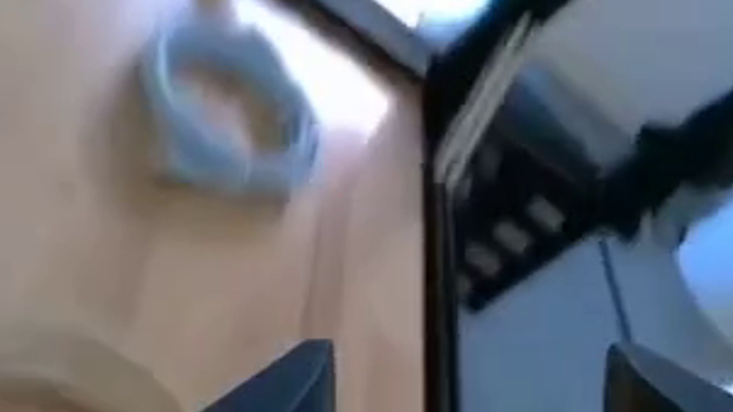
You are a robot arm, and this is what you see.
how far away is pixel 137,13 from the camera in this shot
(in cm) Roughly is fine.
about 52 centimeters
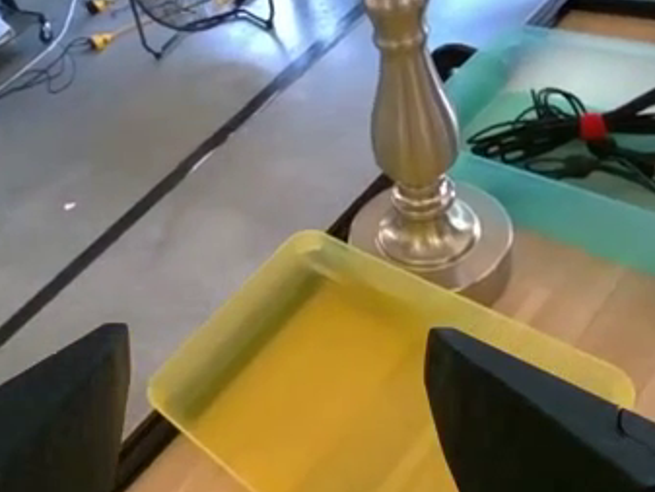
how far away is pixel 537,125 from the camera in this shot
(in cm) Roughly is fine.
about 59 centimeters
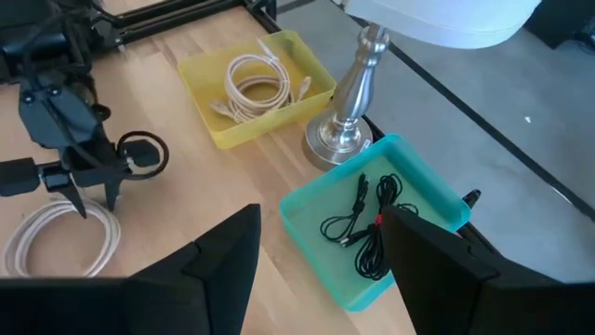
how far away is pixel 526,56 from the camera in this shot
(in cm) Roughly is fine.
about 213 centimeters
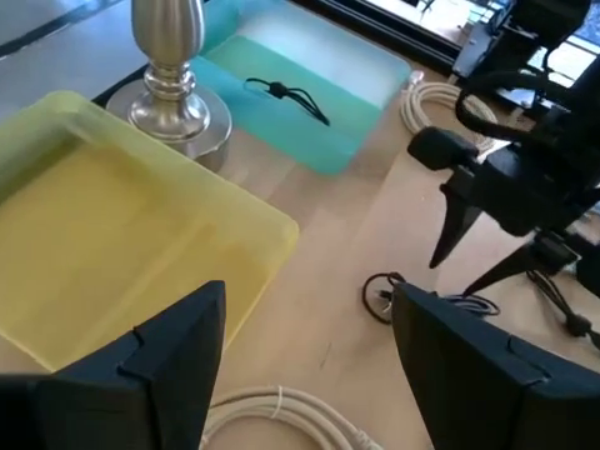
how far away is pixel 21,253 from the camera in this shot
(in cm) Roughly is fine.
about 32 centimeters
